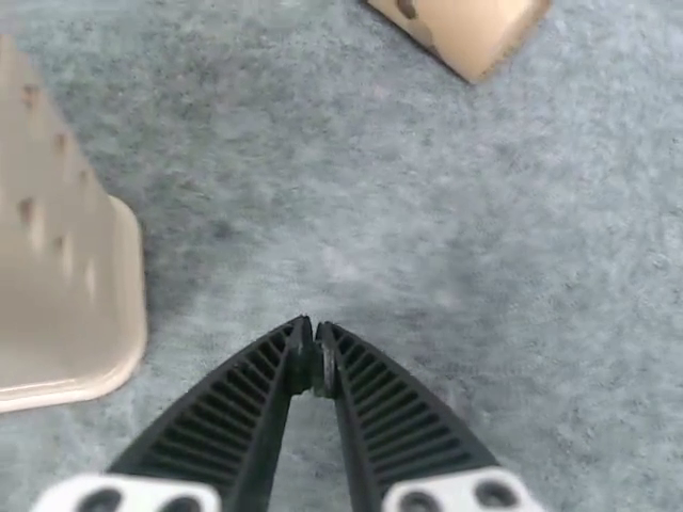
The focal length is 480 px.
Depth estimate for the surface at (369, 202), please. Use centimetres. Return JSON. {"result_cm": 19}
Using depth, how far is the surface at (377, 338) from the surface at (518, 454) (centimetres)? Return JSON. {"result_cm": 6}
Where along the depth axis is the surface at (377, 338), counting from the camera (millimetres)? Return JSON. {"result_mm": 174}
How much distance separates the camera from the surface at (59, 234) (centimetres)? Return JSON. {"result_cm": 11}
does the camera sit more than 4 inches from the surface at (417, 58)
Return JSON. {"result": true}
